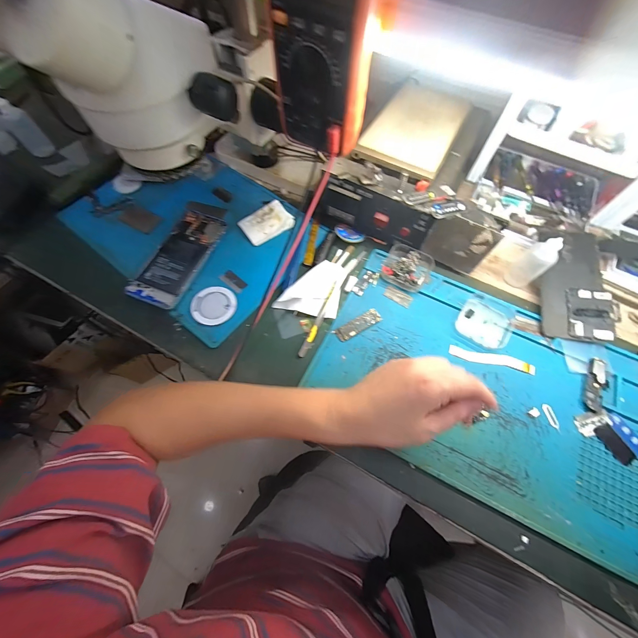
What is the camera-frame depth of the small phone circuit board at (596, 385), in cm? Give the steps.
Edges: (601, 359), (591, 412)
True size across the view ~ 6.5 cm
Size in pixels = sqrt((601 - 591)**2 + (412 - 359)**2) = 54 px
Focal length ~ 280 px
Depth = focal length * true size / size in pixels = 280 * 6.5 / 54 = 33.7 cm
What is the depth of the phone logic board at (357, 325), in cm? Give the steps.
Edges: (337, 337), (378, 313)
True size across the view ~ 6.3 cm
Size in pixels = sqrt((378 - 337)**2 + (337 - 313)**2) = 48 px
Depth = focal length * true size / size in pixels = 280 * 6.3 / 48 = 36.8 cm
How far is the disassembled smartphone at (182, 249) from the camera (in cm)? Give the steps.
Edges: (217, 208), (146, 302)
True size across the view ~ 17.0 cm
Size in pixels = sqrt((217 - 146)**2 + (302 - 208)**2) = 118 px
Depth = focal length * true size / size in pixels = 280 * 17.0 / 118 = 40.3 cm
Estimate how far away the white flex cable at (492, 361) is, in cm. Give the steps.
Edges: (448, 350), (535, 368)
True size across the view ~ 11.2 cm
Size in pixels = sqrt((535 - 448)**2 + (368 - 350)**2) = 89 px
Depth = focal length * true size / size in pixels = 280 * 11.2 / 89 = 35.2 cm
